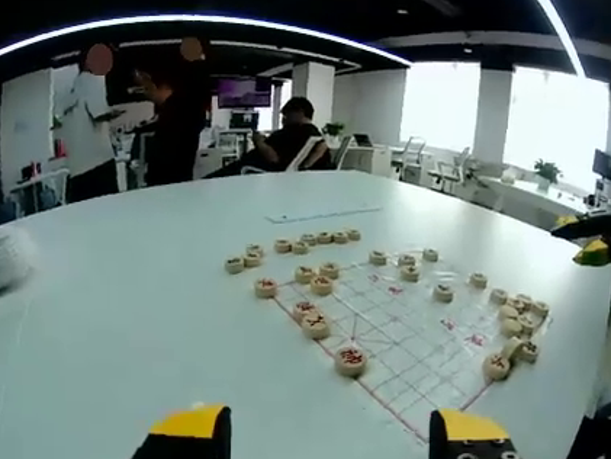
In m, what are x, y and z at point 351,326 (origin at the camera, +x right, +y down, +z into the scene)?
(0.046, 0.096, 0.291)

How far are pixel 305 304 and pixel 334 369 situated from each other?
3.46 inches

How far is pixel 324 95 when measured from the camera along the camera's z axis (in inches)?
236.87

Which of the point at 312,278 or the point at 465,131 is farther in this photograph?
the point at 465,131

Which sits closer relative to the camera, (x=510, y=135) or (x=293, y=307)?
(x=293, y=307)

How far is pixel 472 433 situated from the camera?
72 mm

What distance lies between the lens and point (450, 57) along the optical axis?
4160 mm

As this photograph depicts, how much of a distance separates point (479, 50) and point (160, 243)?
17.448ft

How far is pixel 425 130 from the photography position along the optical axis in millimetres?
4933

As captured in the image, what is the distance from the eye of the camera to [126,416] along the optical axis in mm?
166

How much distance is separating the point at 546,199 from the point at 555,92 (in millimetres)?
2872

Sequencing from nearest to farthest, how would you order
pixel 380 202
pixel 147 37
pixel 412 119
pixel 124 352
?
pixel 124 352
pixel 380 202
pixel 147 37
pixel 412 119

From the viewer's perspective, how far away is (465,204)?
921 mm

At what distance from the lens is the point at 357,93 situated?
602.8cm

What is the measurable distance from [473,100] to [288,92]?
4027mm

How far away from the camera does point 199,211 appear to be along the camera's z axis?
67.3 cm

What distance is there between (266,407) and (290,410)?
18 millimetres

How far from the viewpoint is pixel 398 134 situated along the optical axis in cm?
541.1

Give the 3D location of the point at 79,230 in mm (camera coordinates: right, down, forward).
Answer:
(-514, -19, 556)

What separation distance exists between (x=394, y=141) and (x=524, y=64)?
2899mm

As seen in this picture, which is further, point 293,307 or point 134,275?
point 134,275

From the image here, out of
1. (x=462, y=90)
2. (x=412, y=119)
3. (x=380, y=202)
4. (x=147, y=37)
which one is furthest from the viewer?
(x=412, y=119)

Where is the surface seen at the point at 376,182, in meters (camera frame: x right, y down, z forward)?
(0.265, -0.181, 1.125)
